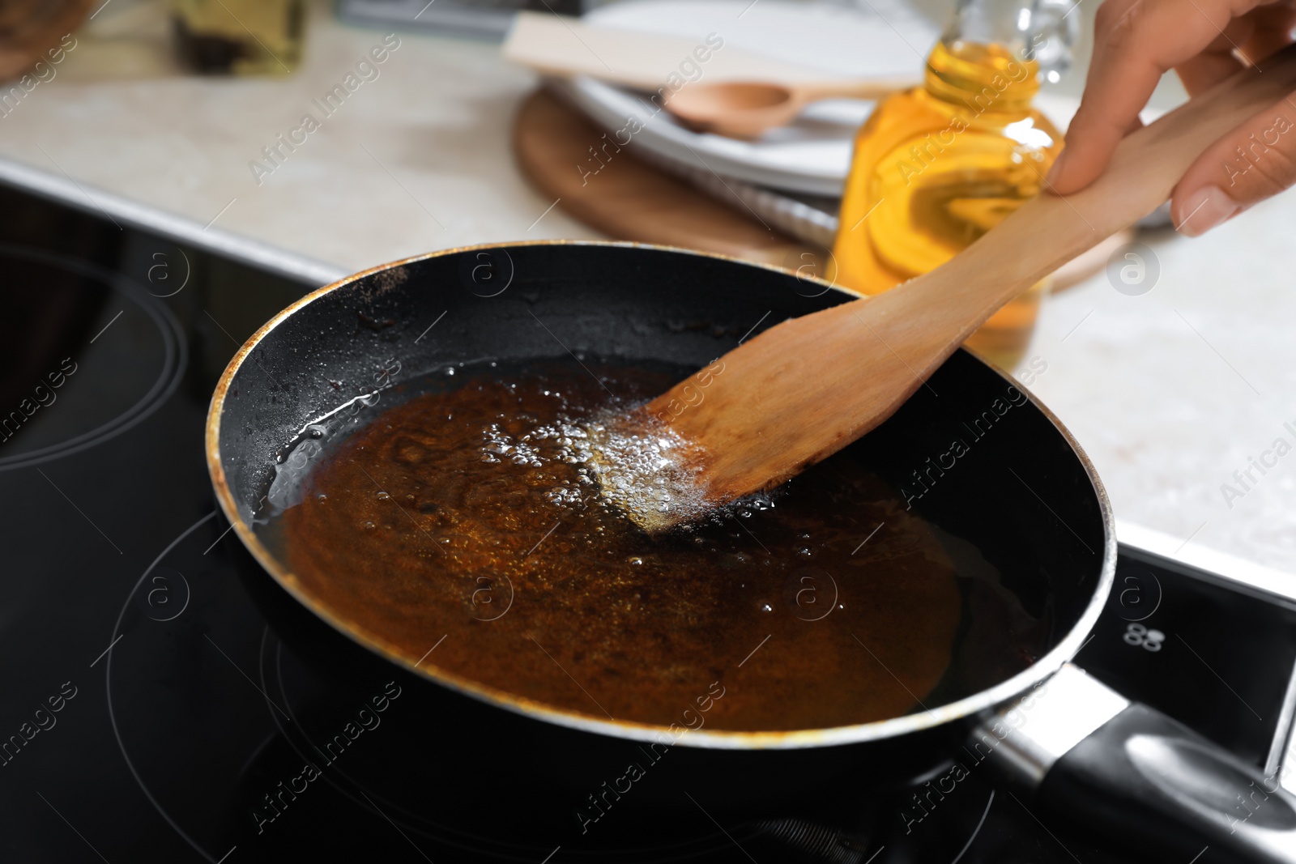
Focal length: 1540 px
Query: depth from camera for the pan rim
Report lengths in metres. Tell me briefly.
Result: Somewhere near 0.378 meters.
